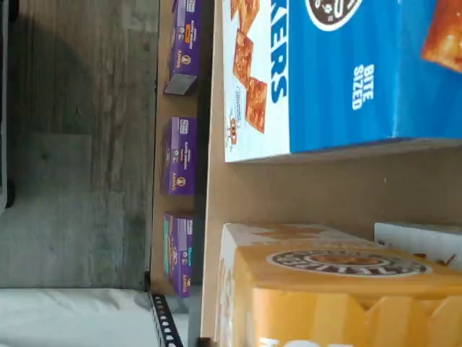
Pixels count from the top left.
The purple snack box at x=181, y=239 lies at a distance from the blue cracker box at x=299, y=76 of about 61.9 centimeters.
